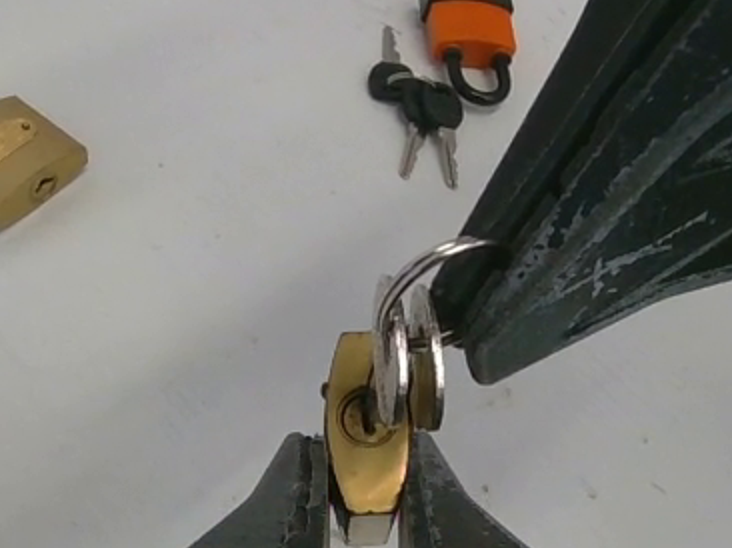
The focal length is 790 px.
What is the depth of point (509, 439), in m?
0.30
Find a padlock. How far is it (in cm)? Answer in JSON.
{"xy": [1, 159], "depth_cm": 29.4}
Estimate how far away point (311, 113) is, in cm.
36.1
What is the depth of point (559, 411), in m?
0.31
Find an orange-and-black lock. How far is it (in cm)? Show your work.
Pixel: (469, 9)
Opposite edges: (429, 42), (513, 37)
Size in pixels = √((513 - 429)² + (42 - 37)²) = 84 px
Real size ≈ 4.3 cm
Distance from the camera = focal length · real size / size in pixels = 790 · 4.3 / 84 = 40.4 cm
